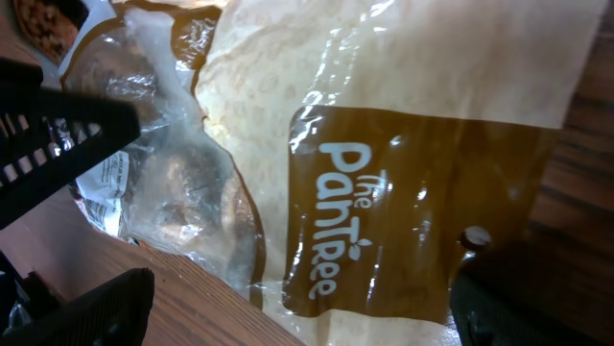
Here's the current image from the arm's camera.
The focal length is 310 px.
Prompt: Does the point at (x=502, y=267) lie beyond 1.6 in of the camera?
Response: yes

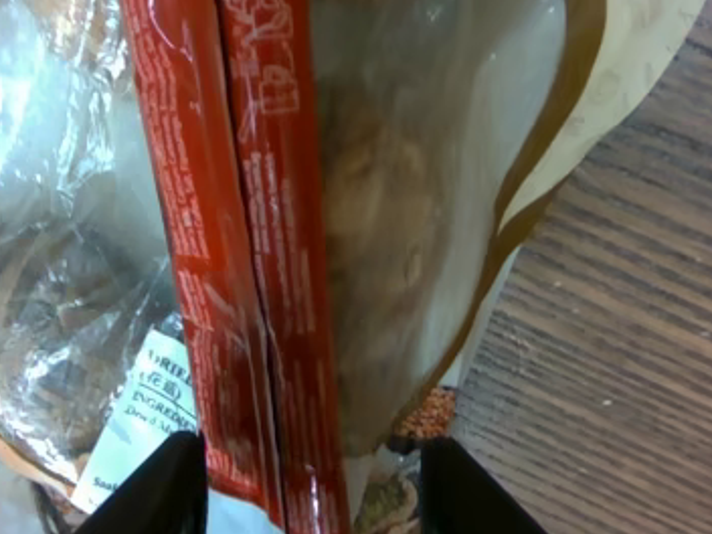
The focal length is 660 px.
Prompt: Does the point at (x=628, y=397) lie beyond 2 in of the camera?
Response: yes

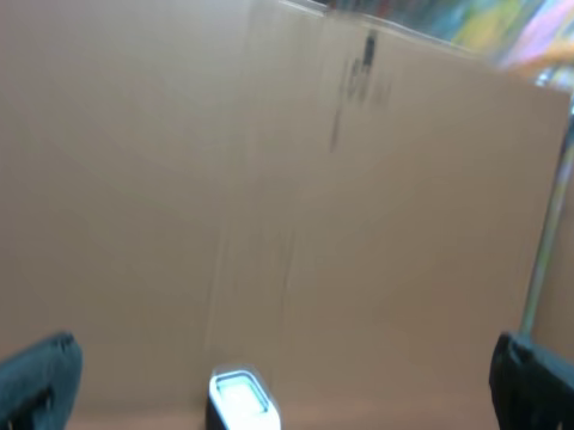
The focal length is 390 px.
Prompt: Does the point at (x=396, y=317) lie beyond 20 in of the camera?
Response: yes

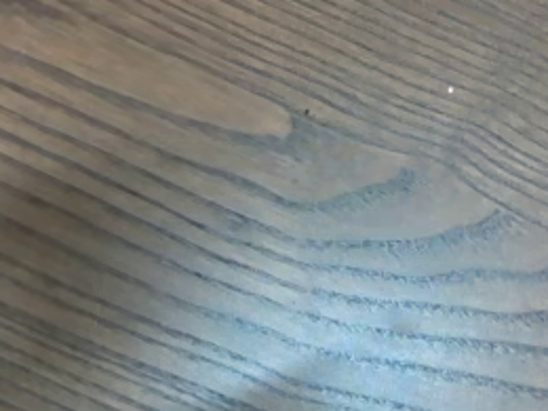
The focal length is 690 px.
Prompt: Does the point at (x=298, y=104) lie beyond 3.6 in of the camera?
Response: yes

